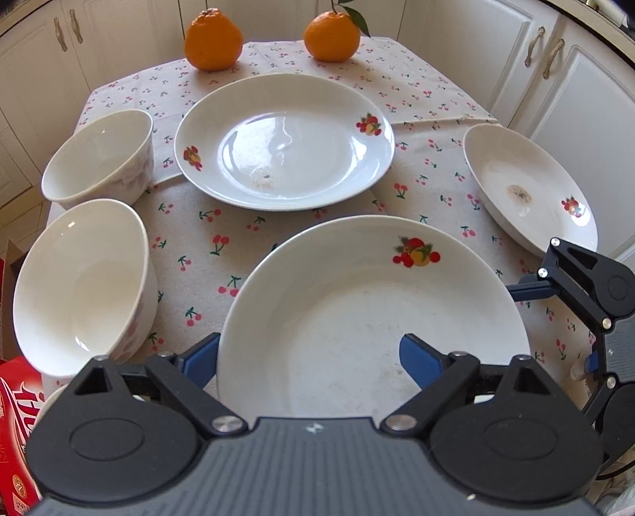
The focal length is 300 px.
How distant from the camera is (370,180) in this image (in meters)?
0.204

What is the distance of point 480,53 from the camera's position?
646 millimetres

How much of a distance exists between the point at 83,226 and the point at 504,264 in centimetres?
32.4

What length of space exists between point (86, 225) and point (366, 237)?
188 mm

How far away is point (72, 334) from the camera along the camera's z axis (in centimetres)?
14.8

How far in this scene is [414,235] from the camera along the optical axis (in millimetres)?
184

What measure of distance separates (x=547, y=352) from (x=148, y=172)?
357 mm

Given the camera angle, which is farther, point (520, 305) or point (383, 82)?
point (383, 82)

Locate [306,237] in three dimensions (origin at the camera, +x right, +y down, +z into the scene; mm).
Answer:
(-5, -17, 171)

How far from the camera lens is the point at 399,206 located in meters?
0.230

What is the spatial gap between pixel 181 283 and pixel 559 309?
31.3 centimetres

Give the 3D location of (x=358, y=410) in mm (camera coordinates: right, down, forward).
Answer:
(25, 82, 154)

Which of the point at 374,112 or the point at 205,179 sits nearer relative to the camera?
the point at 205,179

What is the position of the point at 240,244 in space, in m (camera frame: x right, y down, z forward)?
(-0.053, -0.016, 0.206)

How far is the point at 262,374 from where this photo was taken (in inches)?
5.89

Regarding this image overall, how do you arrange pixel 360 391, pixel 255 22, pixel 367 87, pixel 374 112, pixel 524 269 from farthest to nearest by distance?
1. pixel 255 22
2. pixel 367 87
3. pixel 374 112
4. pixel 524 269
5. pixel 360 391

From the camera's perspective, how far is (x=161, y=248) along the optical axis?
199 mm

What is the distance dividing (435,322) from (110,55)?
1136 millimetres

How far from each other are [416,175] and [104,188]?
0.259 m

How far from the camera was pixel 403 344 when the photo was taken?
0.137 meters

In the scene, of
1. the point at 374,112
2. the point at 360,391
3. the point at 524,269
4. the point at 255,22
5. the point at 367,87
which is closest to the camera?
the point at 360,391

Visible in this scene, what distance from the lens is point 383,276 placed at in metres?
0.192

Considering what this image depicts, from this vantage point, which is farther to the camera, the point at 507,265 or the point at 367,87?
the point at 367,87
